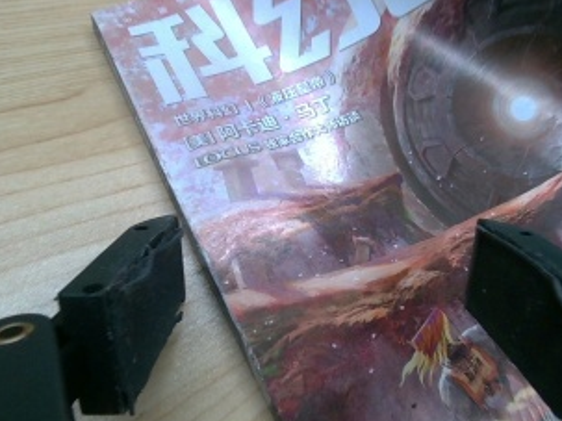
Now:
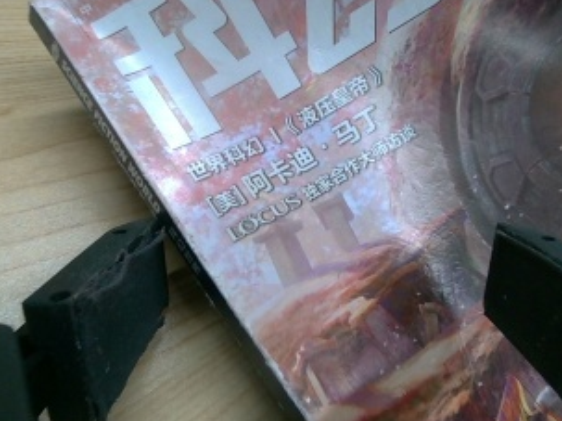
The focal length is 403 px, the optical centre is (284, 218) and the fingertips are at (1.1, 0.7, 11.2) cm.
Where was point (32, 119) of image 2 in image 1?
[100, 98]
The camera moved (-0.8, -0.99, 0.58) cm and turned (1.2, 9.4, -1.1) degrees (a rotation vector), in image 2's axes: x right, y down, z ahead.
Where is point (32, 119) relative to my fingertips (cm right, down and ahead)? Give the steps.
In image 1: (100, 98)
Lens distortion: small
With the camera's turn undone = (100, 98) rotated by (-1.2, -9.4, 1.1) degrees = (17, 92)
Shift in y = 92 - 119 = -27 px
Pixels from centre = 92 - 218 = -126 px
Depth = (focal length * move down - pixels from centre * move ahead) / shift = (403 * (-0.99) - (-126) * 0.58) / (-27) = (-398.97 - (-73.08)) / (-27) = -325.89 / (-27) = 12.1 cm
Right of the camera = (x - centre x) * depth / focal length = (32 - 284) * 12.1 / 403 = -7.6 cm
Down from the camera = (y - centre y) * depth / focal length = (119 - 218) * 12.1 / 403 = -3.0 cm
From the fingertips = (right, down, depth) - fingertips = (-7.6, -3.0, 12.1) - (1.1, 0.7, 11.2) = (-8.7, -3.7, 0.9) cm
Would closing now pinch that exact spot? no
